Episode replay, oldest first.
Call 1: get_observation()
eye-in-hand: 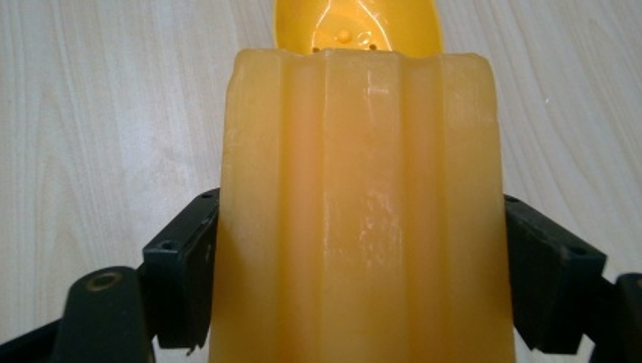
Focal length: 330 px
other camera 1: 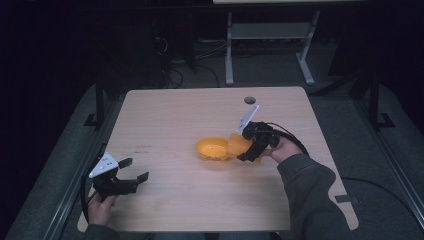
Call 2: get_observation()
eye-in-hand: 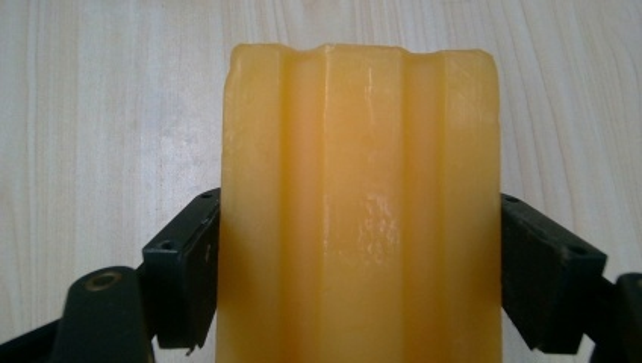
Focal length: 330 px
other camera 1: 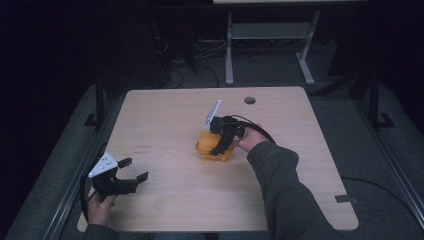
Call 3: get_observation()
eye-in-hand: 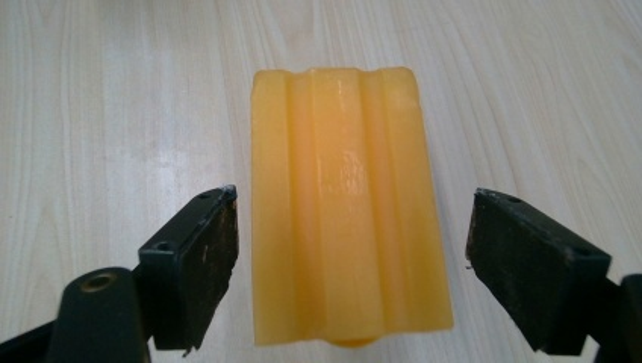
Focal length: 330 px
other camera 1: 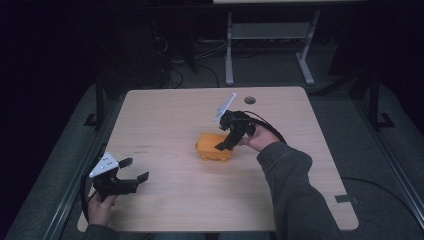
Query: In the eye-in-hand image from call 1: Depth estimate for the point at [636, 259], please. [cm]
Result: 19.3 centimeters
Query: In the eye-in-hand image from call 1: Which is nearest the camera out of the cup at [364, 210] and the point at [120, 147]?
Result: the cup at [364, 210]
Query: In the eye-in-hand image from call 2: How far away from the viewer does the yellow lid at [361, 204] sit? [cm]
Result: 7.6 centimeters
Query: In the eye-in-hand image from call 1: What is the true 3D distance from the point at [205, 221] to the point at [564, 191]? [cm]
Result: 21.4 centimeters
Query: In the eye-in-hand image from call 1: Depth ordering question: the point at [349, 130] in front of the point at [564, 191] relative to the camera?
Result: yep
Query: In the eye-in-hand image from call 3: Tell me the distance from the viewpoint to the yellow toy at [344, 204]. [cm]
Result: 12.4 centimeters
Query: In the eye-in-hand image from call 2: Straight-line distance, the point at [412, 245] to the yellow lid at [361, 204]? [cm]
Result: 1.5 centimeters
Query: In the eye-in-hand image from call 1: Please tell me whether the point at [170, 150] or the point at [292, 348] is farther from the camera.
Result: the point at [170, 150]
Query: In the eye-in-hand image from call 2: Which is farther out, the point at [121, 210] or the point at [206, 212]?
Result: the point at [121, 210]
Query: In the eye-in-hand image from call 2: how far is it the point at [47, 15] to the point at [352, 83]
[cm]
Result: 21.4 centimeters
